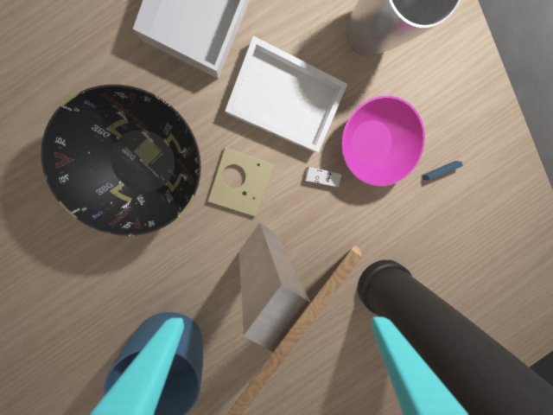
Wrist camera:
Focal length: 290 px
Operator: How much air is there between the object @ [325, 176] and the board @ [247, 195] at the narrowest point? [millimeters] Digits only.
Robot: 49
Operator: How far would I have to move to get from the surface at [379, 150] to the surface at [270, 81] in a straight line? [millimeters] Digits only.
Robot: 188
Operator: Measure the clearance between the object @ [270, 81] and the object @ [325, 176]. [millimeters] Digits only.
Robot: 22
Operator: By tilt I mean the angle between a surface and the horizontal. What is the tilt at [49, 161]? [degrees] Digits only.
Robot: 80
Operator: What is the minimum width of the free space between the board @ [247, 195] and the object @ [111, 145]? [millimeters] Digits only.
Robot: 37
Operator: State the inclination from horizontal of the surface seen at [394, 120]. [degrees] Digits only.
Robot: 46
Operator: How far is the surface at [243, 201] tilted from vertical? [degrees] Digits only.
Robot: 90
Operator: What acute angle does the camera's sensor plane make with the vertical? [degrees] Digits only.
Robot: 76
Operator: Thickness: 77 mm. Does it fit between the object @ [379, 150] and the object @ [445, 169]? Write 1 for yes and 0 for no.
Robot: 0
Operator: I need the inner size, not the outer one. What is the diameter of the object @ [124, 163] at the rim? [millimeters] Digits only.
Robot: 161
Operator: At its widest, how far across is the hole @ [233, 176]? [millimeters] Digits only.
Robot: 33
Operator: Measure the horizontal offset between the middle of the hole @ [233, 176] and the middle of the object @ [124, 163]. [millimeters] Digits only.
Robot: 121
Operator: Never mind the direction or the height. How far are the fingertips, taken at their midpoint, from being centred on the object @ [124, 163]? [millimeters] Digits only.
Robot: 139
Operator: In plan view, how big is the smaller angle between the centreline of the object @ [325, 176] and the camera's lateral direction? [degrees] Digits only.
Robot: 12
